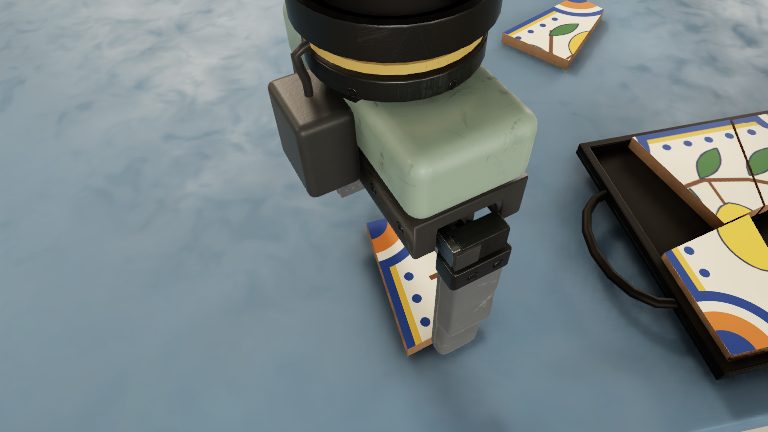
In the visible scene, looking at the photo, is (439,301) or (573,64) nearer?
(439,301)

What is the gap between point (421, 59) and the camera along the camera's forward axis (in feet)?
0.496

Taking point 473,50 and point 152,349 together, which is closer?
point 473,50

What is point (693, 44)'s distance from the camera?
17.66 inches

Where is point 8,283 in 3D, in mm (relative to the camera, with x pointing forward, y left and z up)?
(319, 227, -41)

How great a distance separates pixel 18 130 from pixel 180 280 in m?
0.208

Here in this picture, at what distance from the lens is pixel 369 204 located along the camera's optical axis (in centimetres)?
35.0

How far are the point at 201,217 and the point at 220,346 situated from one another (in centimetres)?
9.5

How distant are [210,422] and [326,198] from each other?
6.04 inches

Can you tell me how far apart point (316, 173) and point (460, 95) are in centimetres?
5.8

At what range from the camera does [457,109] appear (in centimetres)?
16.5

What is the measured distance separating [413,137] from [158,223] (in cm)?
24.5

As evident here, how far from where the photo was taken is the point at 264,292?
31.1cm

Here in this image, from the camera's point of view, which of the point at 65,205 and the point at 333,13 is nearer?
the point at 333,13

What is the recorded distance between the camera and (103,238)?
338mm

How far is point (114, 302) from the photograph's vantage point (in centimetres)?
30.9

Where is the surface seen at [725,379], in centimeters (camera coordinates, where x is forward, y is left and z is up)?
(27.2, -17.6, -8.4)

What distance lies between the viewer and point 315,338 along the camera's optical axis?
29.2cm

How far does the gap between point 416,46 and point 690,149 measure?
27.1 cm

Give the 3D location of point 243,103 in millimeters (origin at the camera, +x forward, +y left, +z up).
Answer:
(417, 111, 89)

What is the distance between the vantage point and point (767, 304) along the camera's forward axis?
0.893ft

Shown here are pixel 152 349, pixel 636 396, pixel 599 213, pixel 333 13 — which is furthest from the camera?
pixel 599 213

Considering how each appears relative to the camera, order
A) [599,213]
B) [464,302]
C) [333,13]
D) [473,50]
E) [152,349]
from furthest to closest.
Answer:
[599,213] > [152,349] > [464,302] > [473,50] > [333,13]
